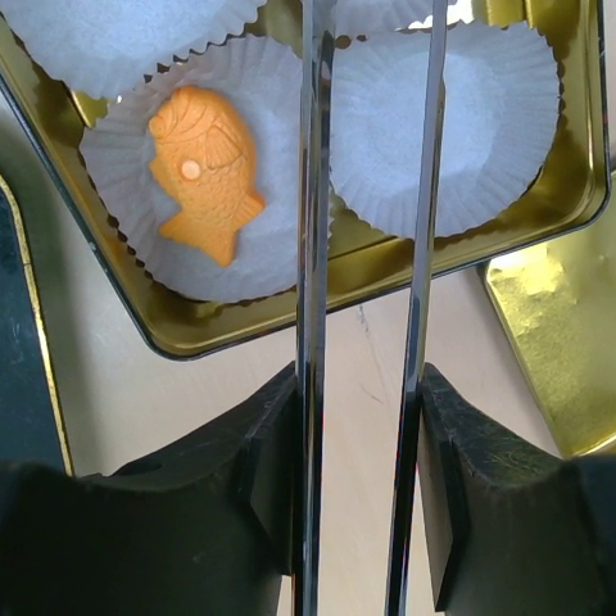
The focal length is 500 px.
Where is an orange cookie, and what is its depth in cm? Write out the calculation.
Pixel: (203, 166)
Edges: (193, 86), (218, 263)
Size in pixels = √((218 − 193)² + (263 − 86)²) = 179 px
Real size ≈ 6.3 cm
Distance = focal length × real size / size in pixels = 500 × 6.3 / 179 = 17.6 cm
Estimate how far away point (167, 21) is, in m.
0.158
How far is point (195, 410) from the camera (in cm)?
23.9
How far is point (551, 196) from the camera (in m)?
0.198
